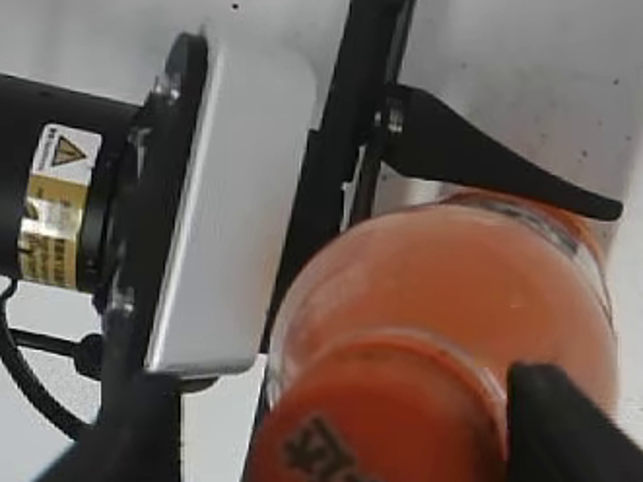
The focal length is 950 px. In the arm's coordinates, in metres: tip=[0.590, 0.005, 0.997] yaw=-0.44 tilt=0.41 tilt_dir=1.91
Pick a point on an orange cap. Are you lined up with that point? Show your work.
Orange cap: at (377, 457)
Going straight down, the gripper lands at: (344, 439)
Error right in the picture ≈ 0.007 m
Error up in the picture ≈ 0.003 m
Picture right, in the arm's axes = (cos(yaw), sin(yaw)) = (cos(-0.44), sin(-0.44)) = (0.905, -0.426)
Picture up, in the arm's axes = (-sin(yaw), cos(yaw)) = (0.426, 0.905)
Move = error right × picture right + error up × picture up = 0.007 × (0.905, -0.426) + 0.003 × (0.426, 0.905) = (0.008, 0.000) m
New position = tip + move = (0.590, 0.005) + (0.008, 0.000) = (0.598, 0.005) m
Distance to move = √(0.008² + 0.000²) = 0.008 m
Lined up (within 0.02 m)? 0.008 < 0.02, so yes
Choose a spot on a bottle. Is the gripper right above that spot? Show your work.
Bottle: at (403, 327)
Going straight down, the gripper lands at: (344, 439)
Error right in the picture ≈ 0.006 m
Error up in the picture ≈ 0.014 m
Picture right, in the arm's axes = (cos(yaw), sin(yaw)) = (cos(-0.44), sin(-0.44)) = (0.905, -0.426)
Picture up, in the arm's axes = (-sin(yaw), cos(yaw)) = (0.426, 0.905)
Move = error right × picture right + error up × picture up = 0.006 × (0.905, -0.426) + 0.014 × (0.426, 0.905) = (0.011, 0.010) m
New position = tip + move = (0.590, 0.005) + (0.011, 0.010) = (0.601, 0.015) m
Distance to move = √(0.011² + 0.010²) = 0.015 m
Lined up (within 0.02 m)? 0.015 < 0.02, so yes
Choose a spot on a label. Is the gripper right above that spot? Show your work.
Label: at (63, 168)
Going straight down, the gripper lands at: (344, 439)
Error right in the picture ≈ -0.104 m
Error up in the picture ≈ 0.028 m
Picture right, in the arm's axes = (cos(yaw), sin(yaw)) = (cos(-0.44), sin(-0.44)) = (0.905, -0.426)
Picture up, in the arm's axes = (-sin(yaw), cos(yaw)) = (0.426, 0.905)
Move = error right × picture right + error up × picture up = -0.104 × (0.905, -0.426) + 0.028 × (0.426, 0.905) = (-0.082, 0.070) m
New position = tip + move = (0.590, 0.005) + (-0.082, 0.070) = (0.508, 0.075) m
Distance to move = √((-0.082)² + 0.070²) = 0.108 m
Lined up (within 0.02 m)? 0.108 ≥ 0.02, so no
